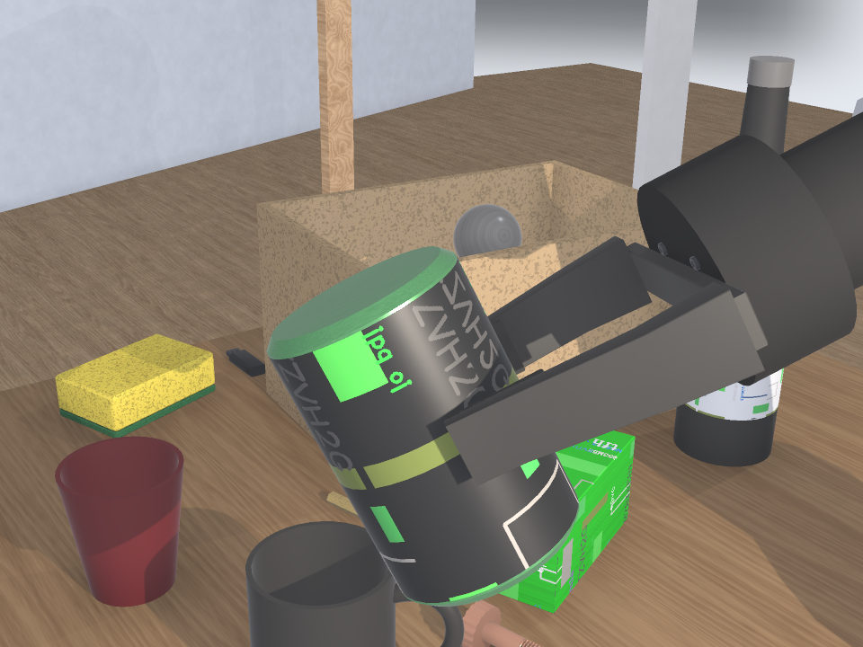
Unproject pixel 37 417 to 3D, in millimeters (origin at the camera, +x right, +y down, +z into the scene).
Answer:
(-325, 77, 881)

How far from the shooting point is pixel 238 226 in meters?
3.604

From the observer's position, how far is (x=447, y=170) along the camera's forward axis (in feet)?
14.227

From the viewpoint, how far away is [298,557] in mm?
592

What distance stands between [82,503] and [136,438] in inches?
2.81

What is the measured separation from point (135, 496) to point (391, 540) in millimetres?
295

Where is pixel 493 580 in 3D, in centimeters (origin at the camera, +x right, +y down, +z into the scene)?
(2.1, 8.7, 36.1)

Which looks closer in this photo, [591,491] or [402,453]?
[402,453]

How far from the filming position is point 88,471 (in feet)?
2.195

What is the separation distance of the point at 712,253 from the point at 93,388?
0.622m

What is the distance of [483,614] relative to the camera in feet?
1.995

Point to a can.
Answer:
(394, 435)

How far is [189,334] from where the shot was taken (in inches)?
108.39

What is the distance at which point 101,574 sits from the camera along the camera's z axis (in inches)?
25.31

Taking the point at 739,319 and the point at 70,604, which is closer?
the point at 739,319

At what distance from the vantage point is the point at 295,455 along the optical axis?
828 millimetres

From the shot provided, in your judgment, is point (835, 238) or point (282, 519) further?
point (282, 519)

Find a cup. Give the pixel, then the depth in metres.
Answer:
(129,525), 0.624 metres

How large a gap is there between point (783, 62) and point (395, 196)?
33.9 cm
